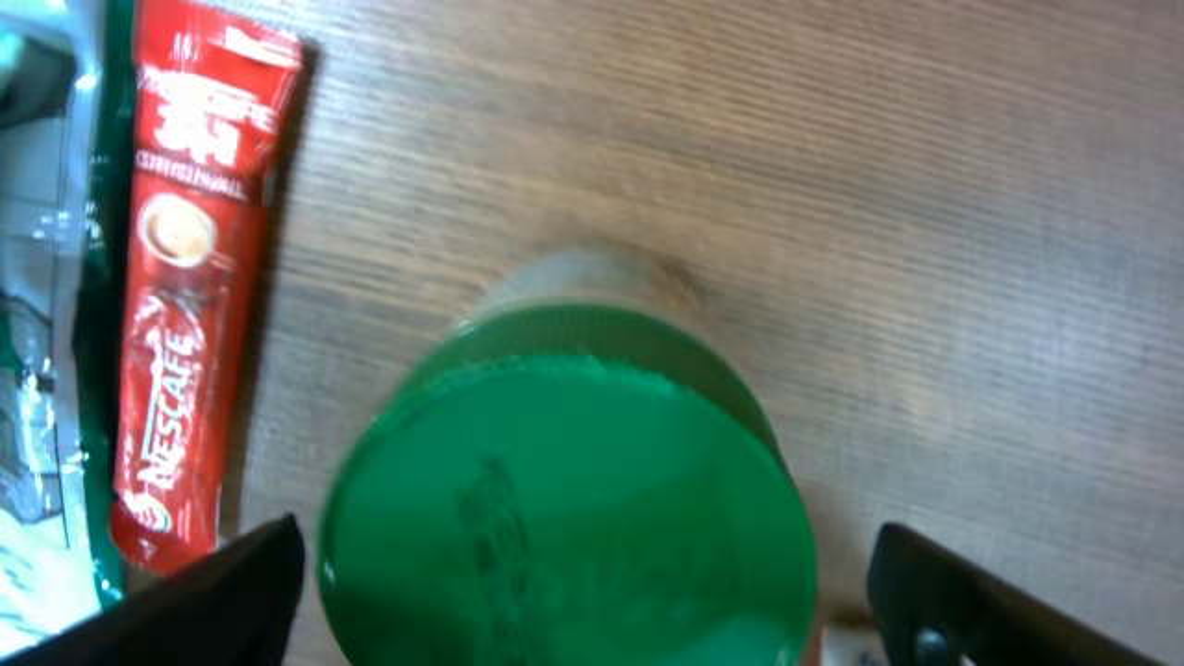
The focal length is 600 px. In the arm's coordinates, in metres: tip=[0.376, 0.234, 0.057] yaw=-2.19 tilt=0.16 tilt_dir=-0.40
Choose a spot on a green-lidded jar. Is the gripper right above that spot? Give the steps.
Green-lidded jar: at (565, 528)
Where the gripper would land: (584, 551)
Gap right in the image ≈ -0.002 m
Gap up in the image ≈ 0.016 m
Image right, in the arm's axes = (cos(yaw), sin(yaw)) = (cos(-2.19), sin(-2.19)) = (-0.580, -0.814)
Image up, in the arm's axes = (-sin(yaw), cos(yaw)) = (0.814, -0.580)
Move = gap right * image right + gap up * image up = -0.002 * (-0.580, -0.814) + 0.016 * (0.814, -0.580) = (0.014, -0.008) m
Target = tip + move = (0.376, 0.234) + (0.014, -0.008) = (0.390, 0.226) m
Distance to move = sqrt(0.014^2 + (-0.008)^2) = 0.016 m
Lined up (within 0.02 m)? 0.016 < 0.02, so yes
